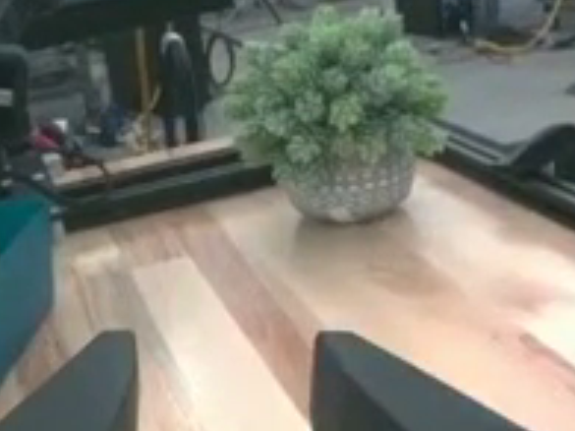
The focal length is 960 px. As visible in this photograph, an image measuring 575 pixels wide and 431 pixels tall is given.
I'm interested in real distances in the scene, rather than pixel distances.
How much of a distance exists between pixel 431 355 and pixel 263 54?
25.5 cm

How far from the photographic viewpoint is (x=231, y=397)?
490 mm

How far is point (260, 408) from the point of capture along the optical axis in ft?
1.569

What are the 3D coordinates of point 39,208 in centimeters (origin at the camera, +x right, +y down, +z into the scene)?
(-16.4, -0.5, 61.6)

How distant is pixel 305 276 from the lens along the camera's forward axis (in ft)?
2.050

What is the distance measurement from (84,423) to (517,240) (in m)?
0.582

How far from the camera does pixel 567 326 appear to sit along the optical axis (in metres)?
0.526

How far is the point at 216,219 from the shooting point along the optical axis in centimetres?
74.2

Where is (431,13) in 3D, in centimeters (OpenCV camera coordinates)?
(73.6, -106.7, 522.1)

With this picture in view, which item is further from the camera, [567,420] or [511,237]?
[511,237]

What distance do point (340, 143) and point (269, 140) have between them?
5.0cm

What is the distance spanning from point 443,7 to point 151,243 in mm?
4681

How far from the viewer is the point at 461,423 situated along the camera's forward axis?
8.3 centimetres

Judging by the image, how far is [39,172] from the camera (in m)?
0.830

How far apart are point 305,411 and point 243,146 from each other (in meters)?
0.248

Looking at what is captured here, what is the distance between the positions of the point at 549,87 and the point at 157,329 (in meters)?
3.710

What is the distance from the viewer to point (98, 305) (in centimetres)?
61.5

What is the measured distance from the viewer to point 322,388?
10.3cm

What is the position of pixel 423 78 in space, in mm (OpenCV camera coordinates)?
(87, -92, 663)
